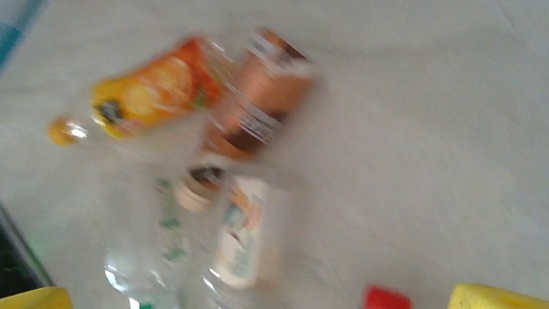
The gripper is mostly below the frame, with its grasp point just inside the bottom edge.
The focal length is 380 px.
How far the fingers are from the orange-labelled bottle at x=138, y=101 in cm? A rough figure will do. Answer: 28 centimeters
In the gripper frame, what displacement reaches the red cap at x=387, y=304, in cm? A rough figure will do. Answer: 8 centimeters right, 11 centimeters down and 11 centimeters forward
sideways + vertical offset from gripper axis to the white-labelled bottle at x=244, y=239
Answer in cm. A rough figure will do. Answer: 1 centimeter left / 9 centimeters down
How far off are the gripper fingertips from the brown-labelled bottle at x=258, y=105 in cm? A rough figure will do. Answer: 22 centimeters
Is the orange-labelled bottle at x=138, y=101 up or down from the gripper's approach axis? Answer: down
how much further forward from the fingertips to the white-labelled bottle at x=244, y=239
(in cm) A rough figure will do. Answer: 15 centimeters
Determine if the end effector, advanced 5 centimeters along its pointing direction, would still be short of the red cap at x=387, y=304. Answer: yes
